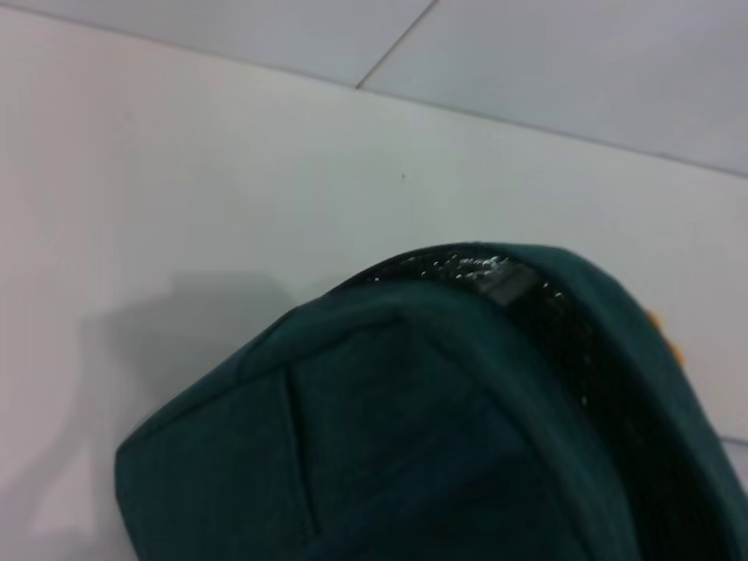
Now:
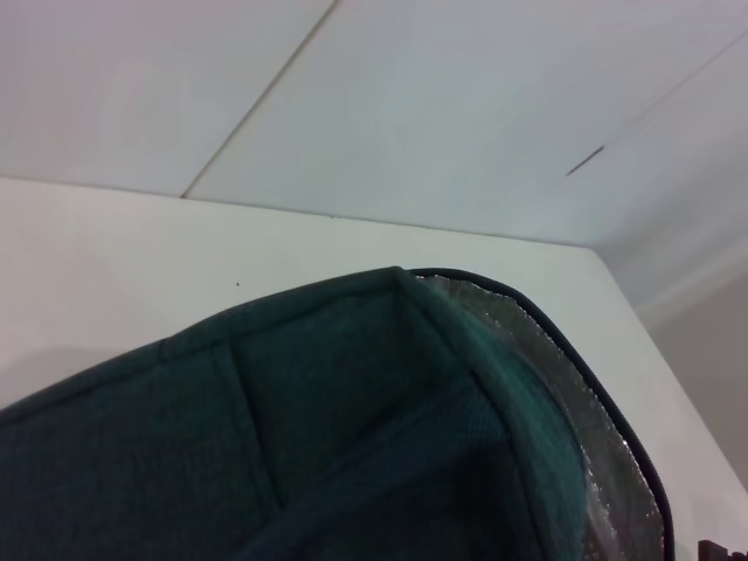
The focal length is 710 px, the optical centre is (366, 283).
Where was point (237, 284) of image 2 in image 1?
[404, 176]
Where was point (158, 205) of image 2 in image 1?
[336, 91]
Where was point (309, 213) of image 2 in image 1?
[476, 113]
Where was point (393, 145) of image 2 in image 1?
[576, 45]
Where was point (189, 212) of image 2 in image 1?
[364, 101]
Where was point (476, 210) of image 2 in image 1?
[650, 126]
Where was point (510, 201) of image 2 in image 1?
[689, 119]
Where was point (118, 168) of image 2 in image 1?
[305, 51]
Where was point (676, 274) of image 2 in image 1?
out of view
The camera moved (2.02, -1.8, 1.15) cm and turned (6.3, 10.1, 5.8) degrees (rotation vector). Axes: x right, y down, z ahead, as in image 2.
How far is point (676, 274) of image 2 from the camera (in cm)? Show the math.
Match in image 1: out of view, so can't triangulate
Depth ≈ 122.1 cm
